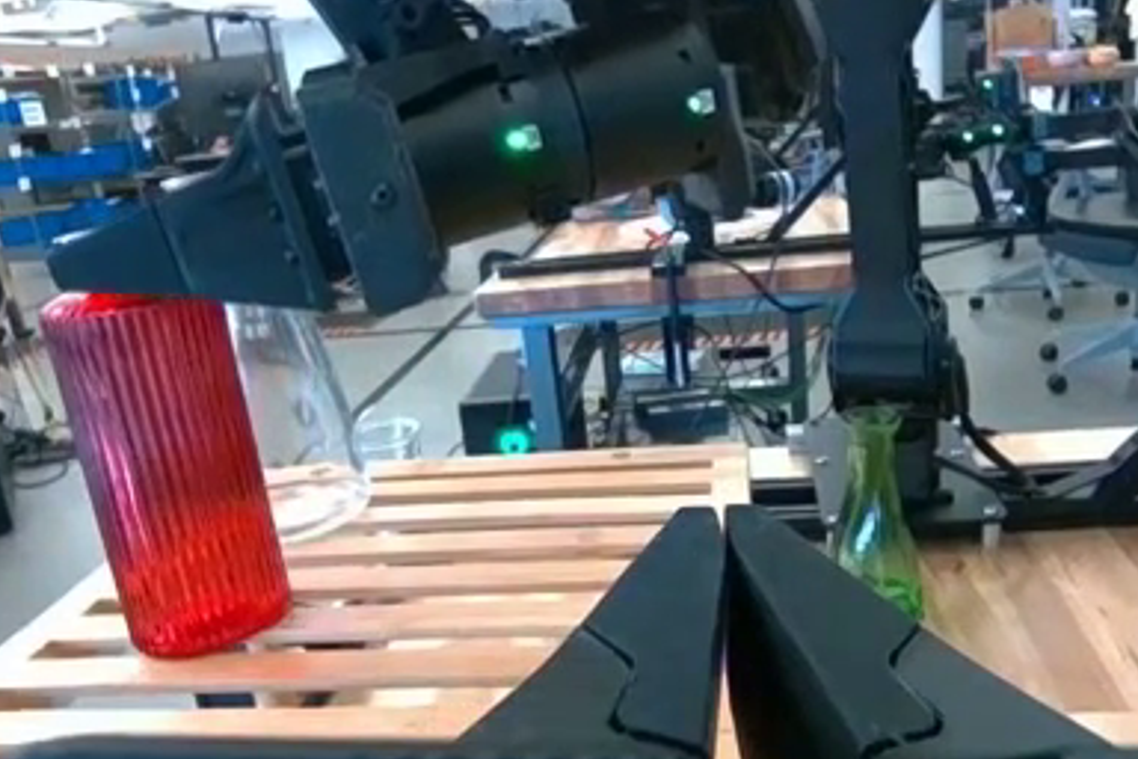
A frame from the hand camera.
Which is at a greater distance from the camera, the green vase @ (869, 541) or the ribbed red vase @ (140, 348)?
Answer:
The green vase.
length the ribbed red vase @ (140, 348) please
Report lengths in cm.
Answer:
About 11.5 cm.
